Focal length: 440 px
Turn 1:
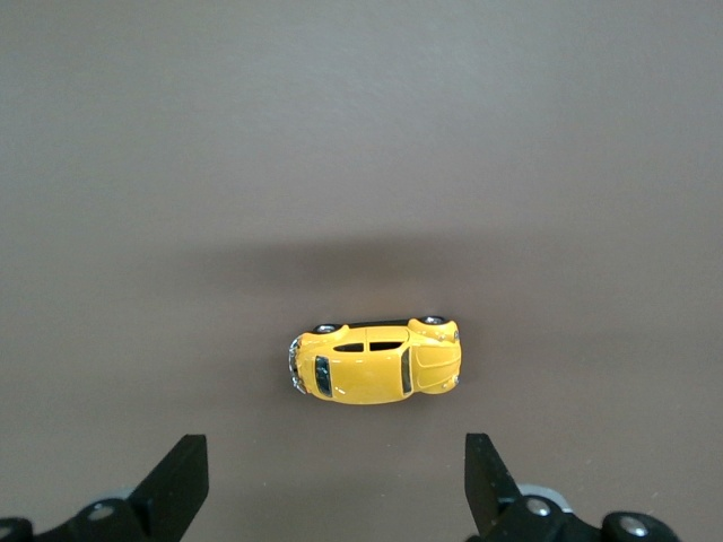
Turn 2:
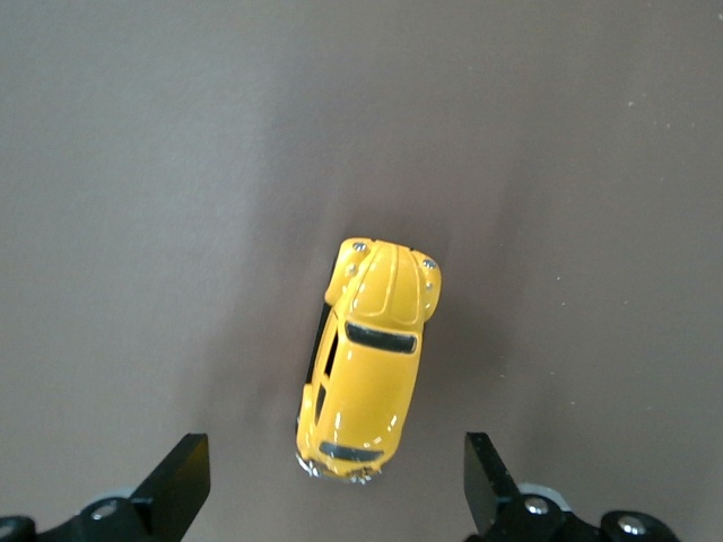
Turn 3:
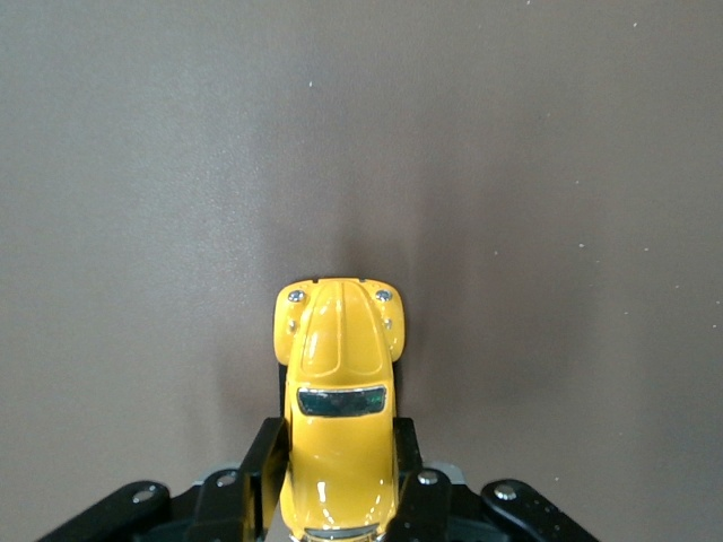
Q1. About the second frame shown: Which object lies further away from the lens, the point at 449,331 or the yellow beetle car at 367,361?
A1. point at 449,331

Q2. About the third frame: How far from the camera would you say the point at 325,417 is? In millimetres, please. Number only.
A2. 141

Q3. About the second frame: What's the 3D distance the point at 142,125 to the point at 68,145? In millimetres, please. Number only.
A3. 31

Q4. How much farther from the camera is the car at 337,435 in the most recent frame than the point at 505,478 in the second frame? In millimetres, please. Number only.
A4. 24

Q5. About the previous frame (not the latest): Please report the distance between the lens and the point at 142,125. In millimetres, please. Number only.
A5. 183

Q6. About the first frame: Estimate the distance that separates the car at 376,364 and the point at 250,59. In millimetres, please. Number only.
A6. 189

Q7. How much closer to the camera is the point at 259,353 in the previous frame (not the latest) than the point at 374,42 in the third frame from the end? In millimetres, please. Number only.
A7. 44

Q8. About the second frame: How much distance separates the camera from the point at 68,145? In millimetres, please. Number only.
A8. 180

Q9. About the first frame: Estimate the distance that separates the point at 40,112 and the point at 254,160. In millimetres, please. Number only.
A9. 126

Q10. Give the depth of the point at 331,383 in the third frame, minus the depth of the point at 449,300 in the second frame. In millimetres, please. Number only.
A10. -66

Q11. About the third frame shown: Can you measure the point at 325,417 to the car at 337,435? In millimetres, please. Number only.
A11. 7

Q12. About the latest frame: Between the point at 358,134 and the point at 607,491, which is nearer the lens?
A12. point at 358,134

